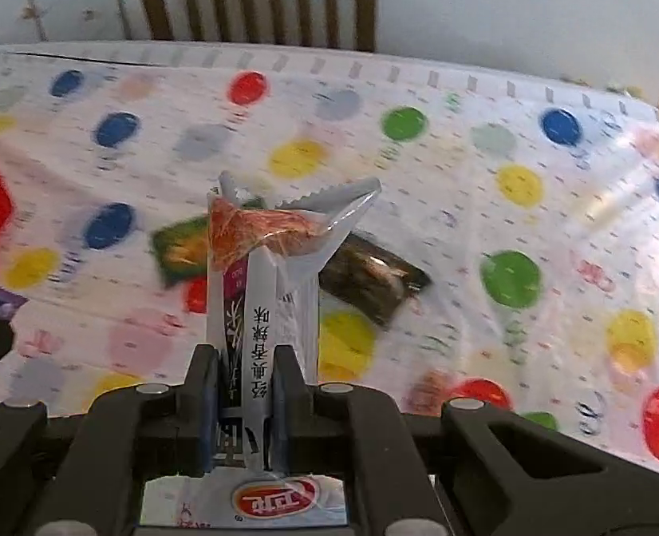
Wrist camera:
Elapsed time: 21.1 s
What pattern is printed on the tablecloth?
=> Colourful balloons
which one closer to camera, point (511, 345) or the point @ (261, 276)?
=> The point @ (261, 276)
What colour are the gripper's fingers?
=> Black
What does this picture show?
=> A black gripper holds a snack packet with Chinese writing above a table covered with a balloon-patterned cloth, where other small packets lie.
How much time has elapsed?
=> The elapsed time is 21.1 seconds.
